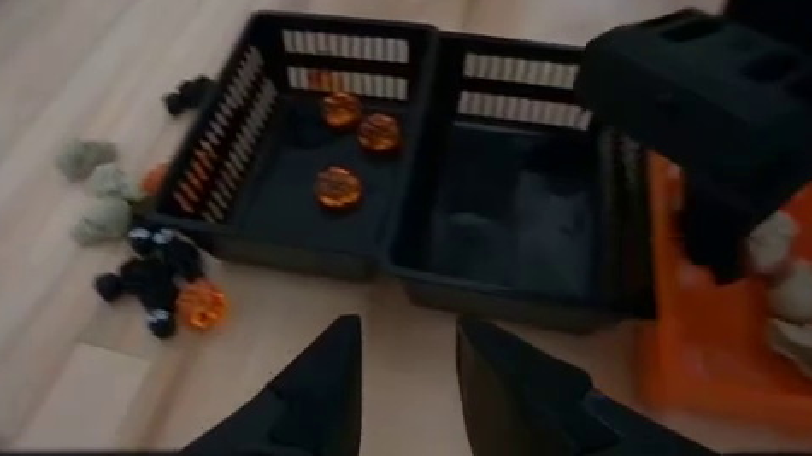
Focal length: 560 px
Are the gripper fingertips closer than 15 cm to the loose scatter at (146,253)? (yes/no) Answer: No.
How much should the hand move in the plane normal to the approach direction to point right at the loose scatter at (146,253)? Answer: Left: 13.2 cm, down: 4.8 cm.
